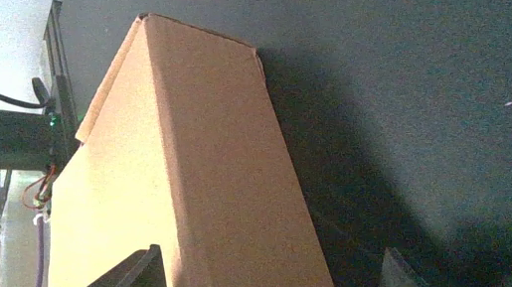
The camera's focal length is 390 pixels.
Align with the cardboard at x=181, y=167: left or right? left
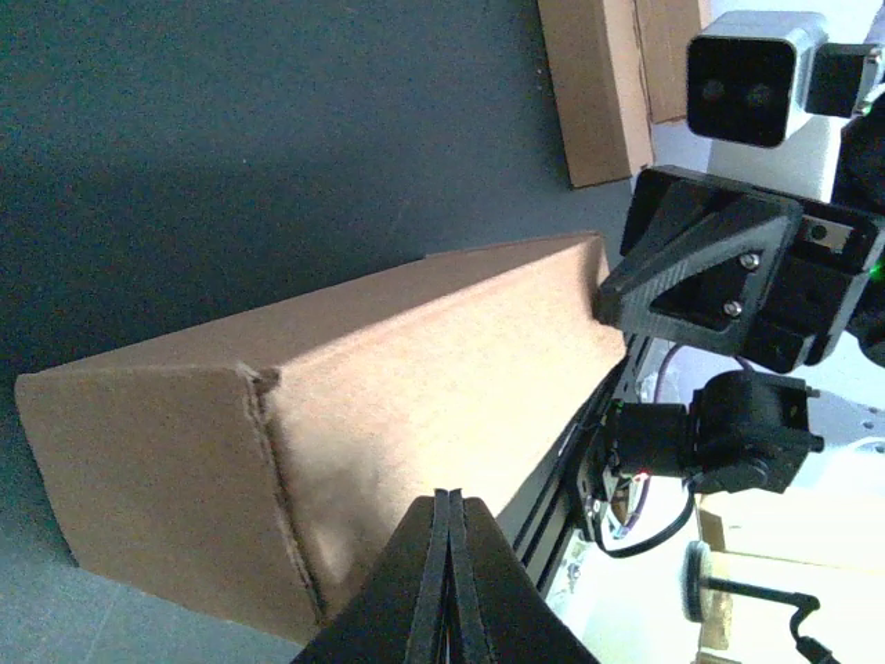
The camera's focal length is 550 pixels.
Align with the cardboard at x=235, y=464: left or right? left
